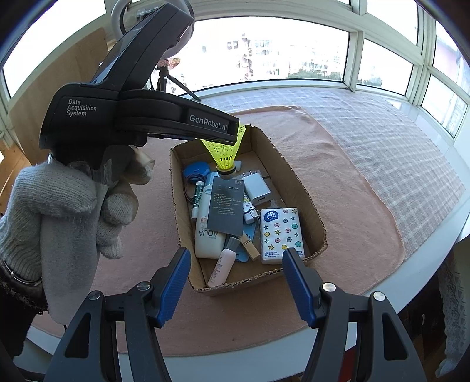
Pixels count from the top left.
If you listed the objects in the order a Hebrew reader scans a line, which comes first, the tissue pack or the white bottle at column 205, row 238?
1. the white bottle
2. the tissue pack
2.
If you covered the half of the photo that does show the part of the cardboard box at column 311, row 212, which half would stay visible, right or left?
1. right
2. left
2.
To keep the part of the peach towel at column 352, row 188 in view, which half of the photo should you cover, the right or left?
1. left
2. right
1.
